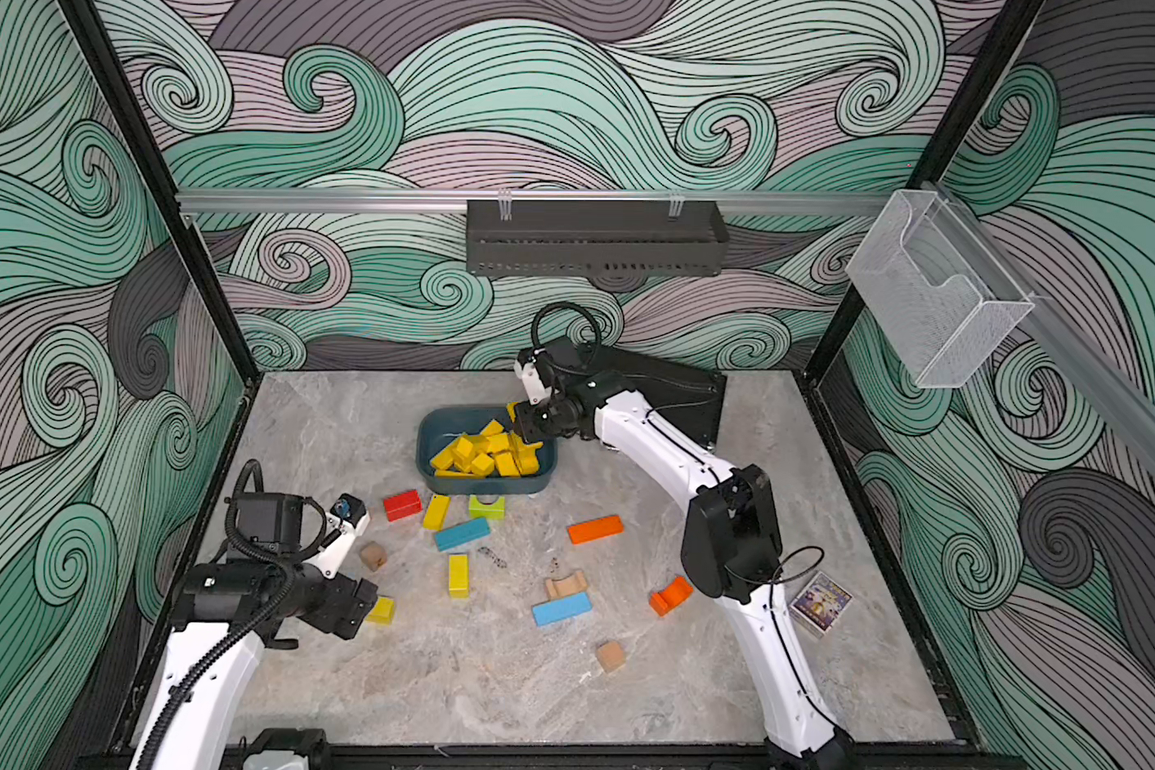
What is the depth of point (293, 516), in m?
0.61
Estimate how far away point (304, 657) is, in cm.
86.8
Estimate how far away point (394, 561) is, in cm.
96.5
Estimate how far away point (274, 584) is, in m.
0.53
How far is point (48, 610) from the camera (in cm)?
72.3
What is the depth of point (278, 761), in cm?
62.5
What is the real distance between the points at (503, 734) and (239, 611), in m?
0.46
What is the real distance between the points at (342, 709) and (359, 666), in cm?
5.9
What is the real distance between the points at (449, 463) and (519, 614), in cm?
29.9
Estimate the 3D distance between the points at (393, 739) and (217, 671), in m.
0.41
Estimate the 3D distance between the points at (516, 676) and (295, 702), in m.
0.31
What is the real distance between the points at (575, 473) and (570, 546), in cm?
14.7
